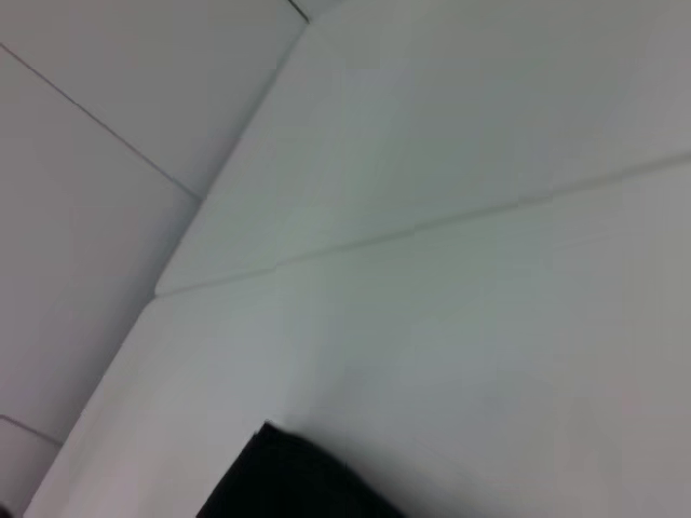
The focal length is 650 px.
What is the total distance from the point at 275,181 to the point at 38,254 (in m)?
0.323

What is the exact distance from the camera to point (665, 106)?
0.413m

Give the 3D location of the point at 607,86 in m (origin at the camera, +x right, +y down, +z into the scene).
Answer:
(0.180, -0.123, 0.465)

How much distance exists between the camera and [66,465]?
0.743m

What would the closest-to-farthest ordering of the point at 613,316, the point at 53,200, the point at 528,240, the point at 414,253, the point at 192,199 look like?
the point at 613,316 → the point at 528,240 → the point at 414,253 → the point at 53,200 → the point at 192,199

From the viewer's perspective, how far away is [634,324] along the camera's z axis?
333 mm

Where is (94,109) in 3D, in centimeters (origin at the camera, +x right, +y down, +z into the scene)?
(-35.3, -20.9, 90.6)

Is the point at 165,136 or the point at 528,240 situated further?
the point at 165,136

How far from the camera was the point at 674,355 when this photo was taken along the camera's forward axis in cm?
30.9

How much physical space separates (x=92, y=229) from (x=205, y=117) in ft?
0.818

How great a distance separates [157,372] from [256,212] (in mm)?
219

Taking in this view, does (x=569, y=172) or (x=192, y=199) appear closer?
(x=569, y=172)

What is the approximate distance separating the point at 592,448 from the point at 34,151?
0.789m

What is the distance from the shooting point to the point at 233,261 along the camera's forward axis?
751 mm

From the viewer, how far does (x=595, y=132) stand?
445mm

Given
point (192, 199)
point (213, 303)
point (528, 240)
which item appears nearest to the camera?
point (528, 240)

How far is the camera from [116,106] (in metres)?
0.925

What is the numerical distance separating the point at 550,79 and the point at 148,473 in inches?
19.09

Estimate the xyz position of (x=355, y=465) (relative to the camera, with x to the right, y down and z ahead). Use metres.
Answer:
(0.003, 0.128, 0.412)

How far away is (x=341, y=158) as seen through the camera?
71.3 cm

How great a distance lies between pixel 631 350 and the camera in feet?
1.069

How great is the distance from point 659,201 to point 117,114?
768 millimetres
